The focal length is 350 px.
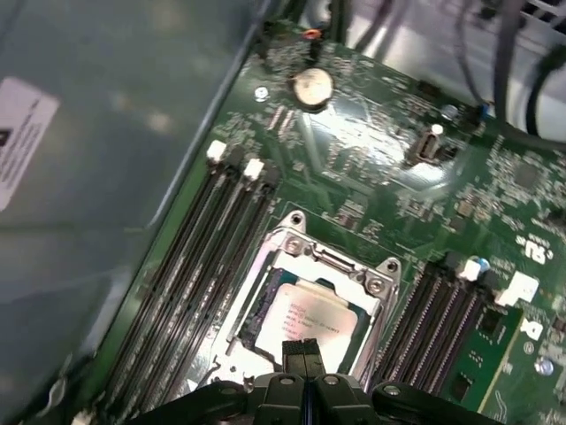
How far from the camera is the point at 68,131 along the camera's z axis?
93 millimetres

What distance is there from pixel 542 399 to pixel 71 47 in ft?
0.811

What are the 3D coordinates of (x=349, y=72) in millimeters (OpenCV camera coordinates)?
(37, -78, 189)

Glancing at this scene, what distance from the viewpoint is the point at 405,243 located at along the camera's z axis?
18.4 centimetres

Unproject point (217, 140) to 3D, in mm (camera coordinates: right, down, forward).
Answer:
(-34, -41, 188)

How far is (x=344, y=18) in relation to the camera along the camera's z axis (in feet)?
0.656

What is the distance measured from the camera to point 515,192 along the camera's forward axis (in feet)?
0.604

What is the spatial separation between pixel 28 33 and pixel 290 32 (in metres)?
0.147

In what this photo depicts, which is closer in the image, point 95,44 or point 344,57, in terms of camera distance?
point 95,44

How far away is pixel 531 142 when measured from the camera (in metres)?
0.176

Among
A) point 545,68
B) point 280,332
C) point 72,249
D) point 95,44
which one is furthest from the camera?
point 545,68

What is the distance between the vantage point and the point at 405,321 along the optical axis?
0.179m

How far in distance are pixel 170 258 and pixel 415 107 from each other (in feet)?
0.500

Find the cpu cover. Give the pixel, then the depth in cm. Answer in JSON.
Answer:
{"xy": [332, 258], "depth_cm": 17.8}

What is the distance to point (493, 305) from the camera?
6.65 inches

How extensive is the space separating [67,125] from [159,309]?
0.117 meters

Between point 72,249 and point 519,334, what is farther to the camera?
point 519,334

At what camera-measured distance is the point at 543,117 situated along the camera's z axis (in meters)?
0.198
